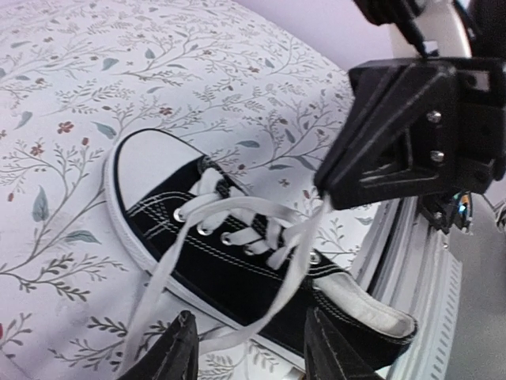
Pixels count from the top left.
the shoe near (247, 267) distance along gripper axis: 6.7cm
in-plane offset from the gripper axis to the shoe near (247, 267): 0.3cm to the left, 3.2cm down
